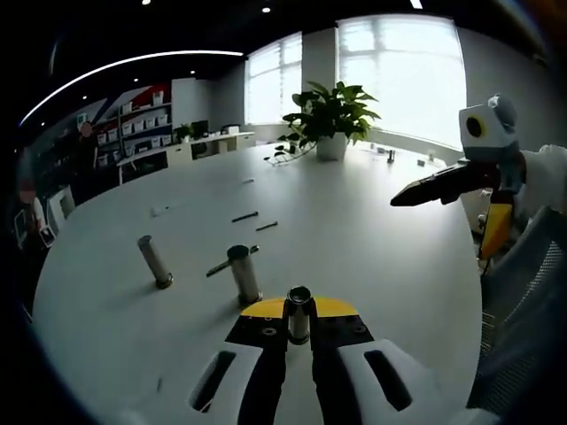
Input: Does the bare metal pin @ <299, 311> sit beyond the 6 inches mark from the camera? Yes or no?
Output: no
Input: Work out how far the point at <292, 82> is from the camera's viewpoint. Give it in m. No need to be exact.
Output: 2.78 metres
